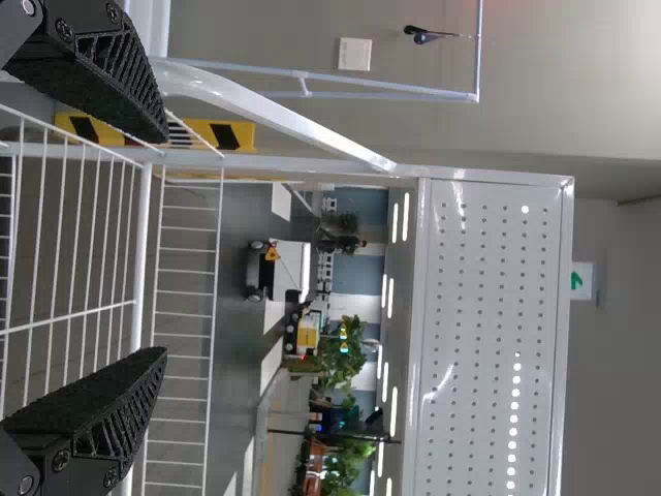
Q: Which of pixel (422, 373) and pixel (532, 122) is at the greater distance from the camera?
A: pixel (532, 122)
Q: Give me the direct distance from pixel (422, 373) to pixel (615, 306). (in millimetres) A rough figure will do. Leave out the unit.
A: 2235
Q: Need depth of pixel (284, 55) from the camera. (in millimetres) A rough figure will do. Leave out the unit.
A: 1539
